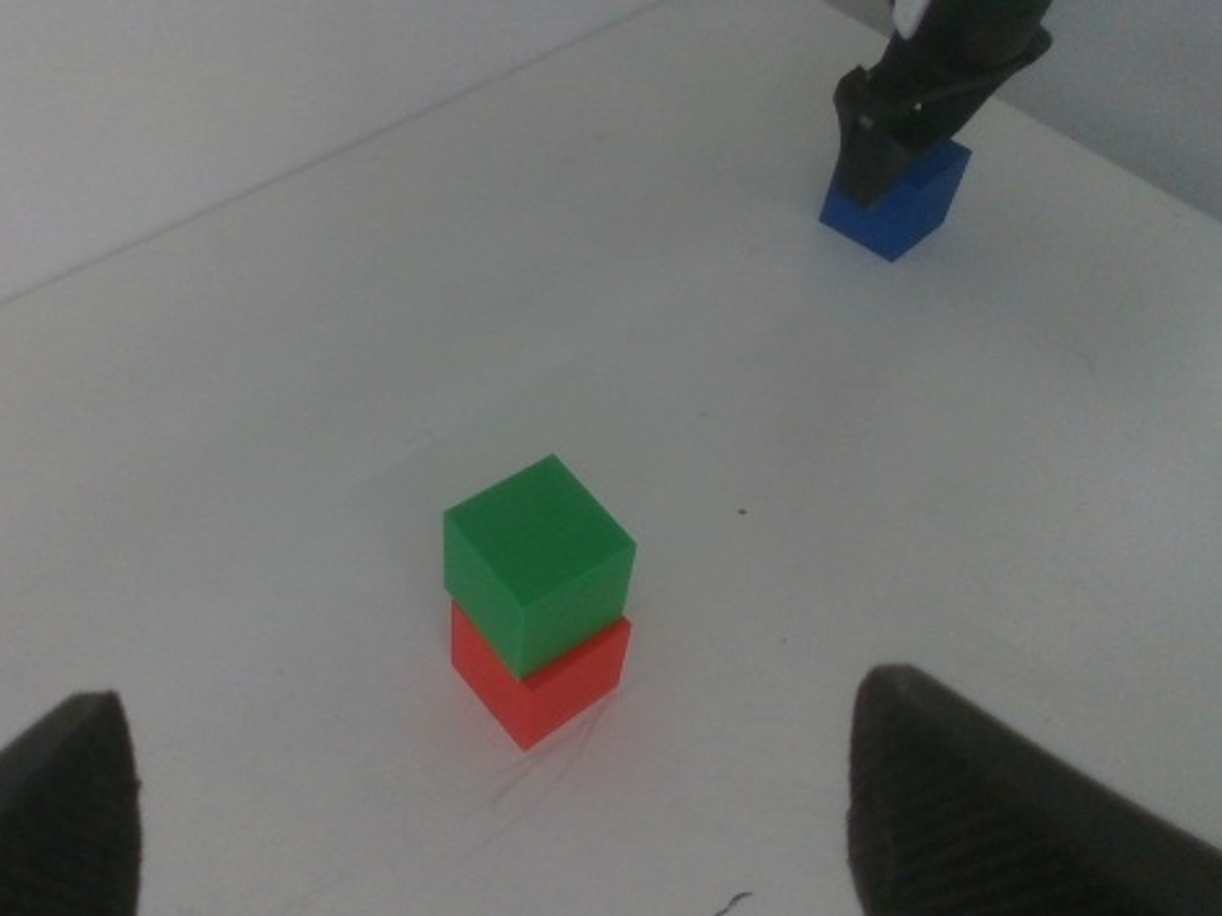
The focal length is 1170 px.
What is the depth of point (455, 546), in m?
0.421
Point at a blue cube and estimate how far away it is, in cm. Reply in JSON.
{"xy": [888, 224], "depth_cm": 63.8}
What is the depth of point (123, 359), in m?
0.624
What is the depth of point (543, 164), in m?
0.716
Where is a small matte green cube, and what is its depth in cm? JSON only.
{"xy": [535, 546], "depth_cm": 40.7}
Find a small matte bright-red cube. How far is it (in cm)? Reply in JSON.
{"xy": [535, 701], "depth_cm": 44.7}
